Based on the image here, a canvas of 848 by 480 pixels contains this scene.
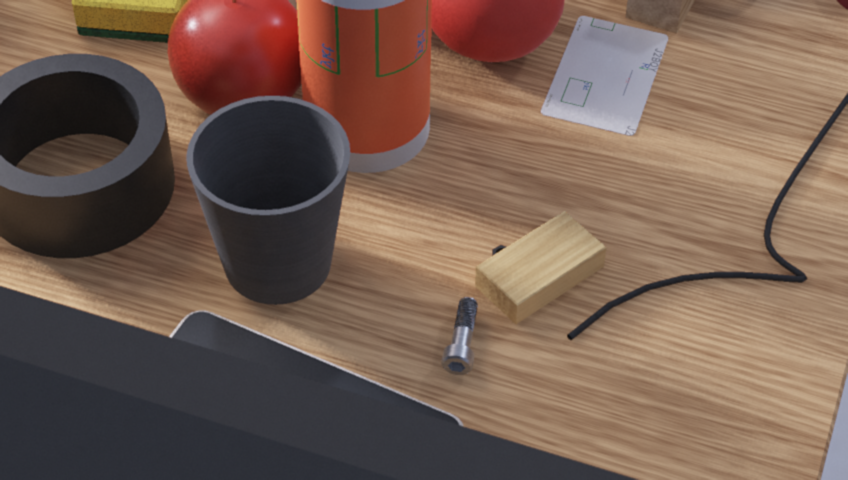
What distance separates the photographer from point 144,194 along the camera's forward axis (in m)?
0.895

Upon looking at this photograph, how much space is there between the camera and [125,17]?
995mm

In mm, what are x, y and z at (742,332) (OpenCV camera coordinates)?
(160, 47, 875)

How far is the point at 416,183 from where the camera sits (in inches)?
36.94

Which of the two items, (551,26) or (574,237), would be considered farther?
(551,26)

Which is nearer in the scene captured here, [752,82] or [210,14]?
[210,14]

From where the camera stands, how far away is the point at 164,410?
433 millimetres

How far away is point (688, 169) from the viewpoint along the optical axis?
947 millimetres

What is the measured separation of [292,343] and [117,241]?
0.112 m

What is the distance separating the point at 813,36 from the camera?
1.017 metres

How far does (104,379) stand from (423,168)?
20.48 inches

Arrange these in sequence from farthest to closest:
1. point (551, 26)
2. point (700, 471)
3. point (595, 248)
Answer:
point (551, 26) > point (595, 248) > point (700, 471)

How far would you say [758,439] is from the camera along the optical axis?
0.833m

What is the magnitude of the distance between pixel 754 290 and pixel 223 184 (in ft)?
0.907

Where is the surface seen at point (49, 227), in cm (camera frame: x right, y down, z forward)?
(-19.0, -0.6, 88.3)

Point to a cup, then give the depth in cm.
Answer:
(271, 175), 89.3 cm

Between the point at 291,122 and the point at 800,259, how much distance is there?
0.274 metres

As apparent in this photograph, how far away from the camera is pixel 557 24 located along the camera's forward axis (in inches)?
40.21
